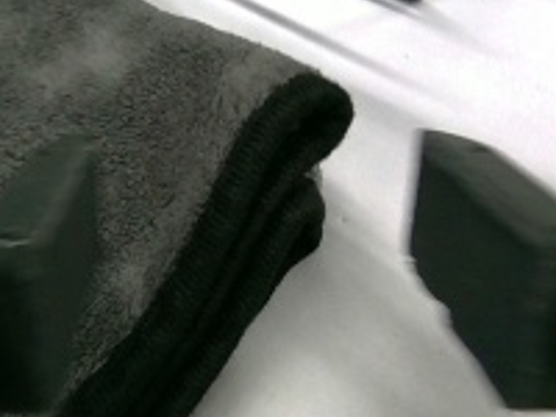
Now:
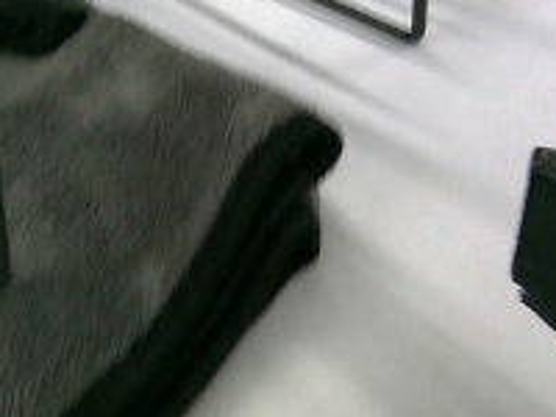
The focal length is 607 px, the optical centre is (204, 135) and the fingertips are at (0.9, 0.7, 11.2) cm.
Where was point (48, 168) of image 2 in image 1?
[6, 144]
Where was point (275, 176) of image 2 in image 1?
[276, 148]
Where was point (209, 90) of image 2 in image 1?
[192, 53]
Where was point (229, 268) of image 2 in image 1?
[222, 260]
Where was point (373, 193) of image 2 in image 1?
[381, 168]
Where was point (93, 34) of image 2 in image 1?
out of view
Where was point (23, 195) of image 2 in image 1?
out of view
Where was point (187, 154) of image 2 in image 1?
[170, 125]
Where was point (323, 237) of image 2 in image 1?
[327, 221]
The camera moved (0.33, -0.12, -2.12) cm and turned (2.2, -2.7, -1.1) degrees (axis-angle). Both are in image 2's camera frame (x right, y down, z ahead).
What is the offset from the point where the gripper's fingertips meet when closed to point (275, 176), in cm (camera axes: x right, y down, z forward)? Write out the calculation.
In image 1: (276, 148)
Lens distortion: small
With the camera's turn undone = (276, 148) rotated by (-2.2, 2.7, 1.1) degrees = (305, 173)
Disparity in x = 305 - 275 = 30 px
Pixels from centre = 305 - 204 = 101 px
Depth = (focal length × move right - pixels from centre × move ahead) / disparity = (607 × 0.33 - 101 × (-2.12)) / 30 = (200.31 - (-214.12)) / 30 = 414.43 / 30 = 13.8 cm
Right of the camera = (x - centre x) × depth / focal length = (275 - 204) × 13.8 / 607 = 1.6 cm
Down from the camera = (y - centre y) × depth / focal length = (176 - 135) × 13.8 / 607 = 0.9 cm
From the fingertips = (right, down, depth) - fingertips = (1.6, 0.9, 13.8) - (0.9, 0.7, 11.2) = (0.7, 0.2, 2.6) cm
Between the fingers? no
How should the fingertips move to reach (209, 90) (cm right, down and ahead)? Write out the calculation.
In image 1: (192, 53)
Lens distortion: small
With the camera's turn undone = (192, 53) rotated by (-2.2, 2.7, 1.1) degrees = (222, 77)
Disparity in x = 222 - 209 = 13 px
Pixels from centre = 222 - 204 = 18 px
Depth = (focal length × move right - pixels from centre × move ahead) / disparity = (607 × 0.33 - 18 × (-2.12)) / 13 = (200.31 - (-38.16)) / 13 = 238.47 / 13 = 18.3 cm
Right of the camera = (x - centre x) × depth / focal length = (209 - 204) × 18.3 / 607 = 0.2 cm
Down from the camera = (y - centre y) × depth / focal length = (90 - 135) × 18.3 / 607 = -1.4 cm
From the fingertips = (right, down, depth) - fingertips = (0.2, -1.4, 18.3) - (0.9, 0.7, 11.2) = (-0.7, -2.1, 7.1) cm
Between the fingers? no
